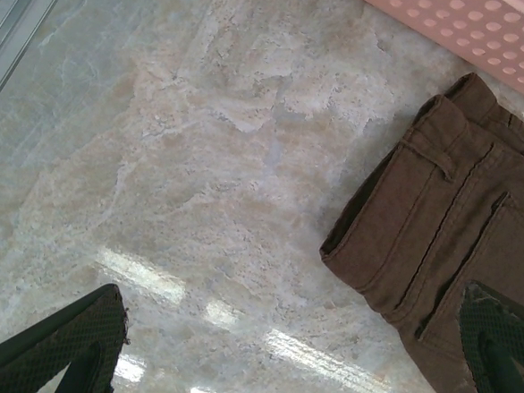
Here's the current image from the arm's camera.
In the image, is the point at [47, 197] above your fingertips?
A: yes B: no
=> A
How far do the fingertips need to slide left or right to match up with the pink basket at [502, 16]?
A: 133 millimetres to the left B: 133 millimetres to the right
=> B
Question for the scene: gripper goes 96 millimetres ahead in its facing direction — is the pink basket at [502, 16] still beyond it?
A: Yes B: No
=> A
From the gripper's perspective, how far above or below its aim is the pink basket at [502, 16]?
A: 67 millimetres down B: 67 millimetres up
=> B
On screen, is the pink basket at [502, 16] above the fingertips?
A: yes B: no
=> A
